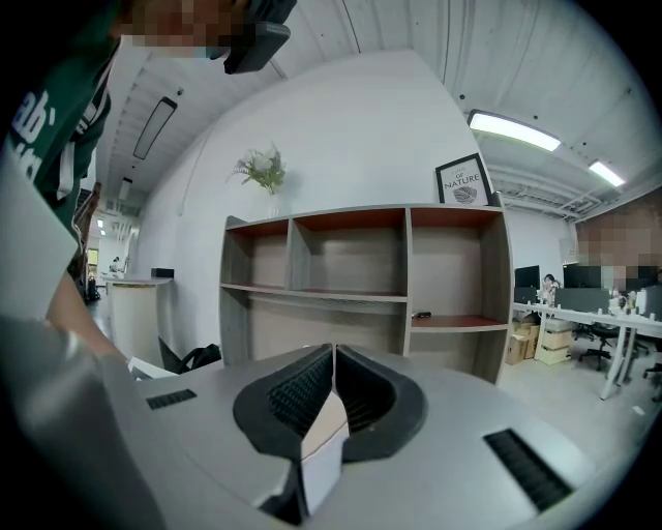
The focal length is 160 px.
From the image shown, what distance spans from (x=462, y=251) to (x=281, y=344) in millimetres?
718

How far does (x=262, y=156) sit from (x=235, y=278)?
496mm

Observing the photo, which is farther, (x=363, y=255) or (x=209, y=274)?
(x=209, y=274)

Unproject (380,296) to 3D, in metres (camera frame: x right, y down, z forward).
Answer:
(0.111, 0.072, 0.342)

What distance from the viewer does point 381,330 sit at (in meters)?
0.450

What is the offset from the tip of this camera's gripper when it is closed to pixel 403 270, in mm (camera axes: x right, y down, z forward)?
(200, -38, 286)

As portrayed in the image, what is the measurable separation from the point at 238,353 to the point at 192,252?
0.786 metres

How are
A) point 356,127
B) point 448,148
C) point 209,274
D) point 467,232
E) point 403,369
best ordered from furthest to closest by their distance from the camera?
point 209,274, point 356,127, point 448,148, point 467,232, point 403,369

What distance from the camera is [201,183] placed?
3.213 feet

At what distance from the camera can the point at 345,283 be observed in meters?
0.504

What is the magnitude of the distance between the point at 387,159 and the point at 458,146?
1.001 feet

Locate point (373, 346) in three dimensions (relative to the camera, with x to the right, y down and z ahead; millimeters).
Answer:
(135, 255, 452)

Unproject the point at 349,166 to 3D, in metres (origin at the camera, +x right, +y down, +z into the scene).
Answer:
(0.071, -0.388, 0.555)

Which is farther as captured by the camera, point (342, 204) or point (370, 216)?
point (342, 204)

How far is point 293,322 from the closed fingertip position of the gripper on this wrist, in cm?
49.8

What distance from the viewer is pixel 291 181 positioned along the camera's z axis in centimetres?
63.9

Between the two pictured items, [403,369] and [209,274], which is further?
[209,274]

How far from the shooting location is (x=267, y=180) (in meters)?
0.536

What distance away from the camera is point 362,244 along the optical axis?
0.498 metres

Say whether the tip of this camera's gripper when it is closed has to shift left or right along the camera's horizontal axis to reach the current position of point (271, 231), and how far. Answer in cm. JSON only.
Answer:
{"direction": "left", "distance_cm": 22.1}

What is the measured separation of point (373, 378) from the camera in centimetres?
6.7

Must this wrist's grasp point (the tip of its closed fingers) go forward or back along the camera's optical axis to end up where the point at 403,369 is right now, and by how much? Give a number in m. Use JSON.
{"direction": "back", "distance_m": 0.038}

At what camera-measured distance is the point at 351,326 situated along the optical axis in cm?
48.4

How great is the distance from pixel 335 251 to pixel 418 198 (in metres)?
0.333

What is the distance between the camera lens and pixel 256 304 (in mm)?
629

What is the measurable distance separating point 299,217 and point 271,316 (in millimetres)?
406

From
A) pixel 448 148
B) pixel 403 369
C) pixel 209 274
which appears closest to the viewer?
pixel 403 369
